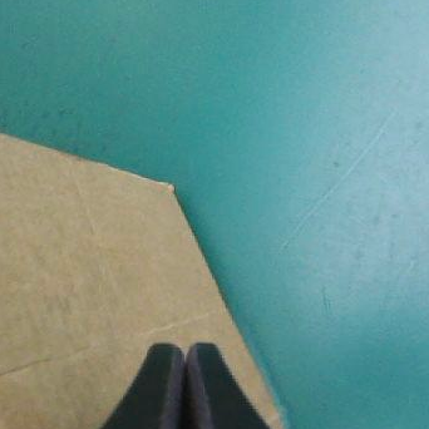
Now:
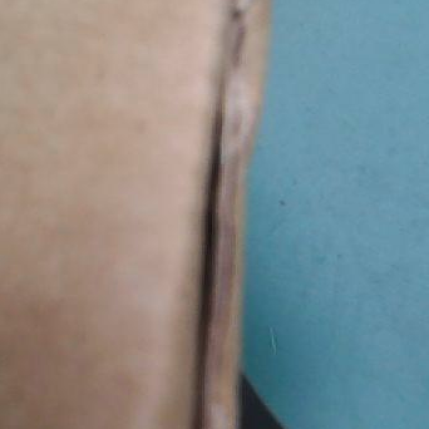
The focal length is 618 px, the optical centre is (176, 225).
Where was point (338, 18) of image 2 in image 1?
out of view
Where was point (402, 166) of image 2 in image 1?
out of view
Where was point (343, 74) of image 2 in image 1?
[398, 35]
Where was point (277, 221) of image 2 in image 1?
[331, 183]
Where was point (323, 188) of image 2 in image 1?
[377, 149]
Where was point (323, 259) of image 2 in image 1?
[377, 219]
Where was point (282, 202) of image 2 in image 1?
[336, 165]
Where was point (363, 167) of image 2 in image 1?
[419, 125]
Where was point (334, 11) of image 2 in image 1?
out of view
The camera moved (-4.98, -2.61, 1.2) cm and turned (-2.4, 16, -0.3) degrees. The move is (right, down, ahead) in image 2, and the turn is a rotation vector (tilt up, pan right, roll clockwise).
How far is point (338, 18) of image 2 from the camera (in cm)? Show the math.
Match in image 1: out of view, so can't triangulate
Depth by eye ≈ 25.3 cm
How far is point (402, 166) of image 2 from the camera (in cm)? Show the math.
Match in image 1: out of view, so can't triangulate
Depth by eye ≈ 24.7 cm
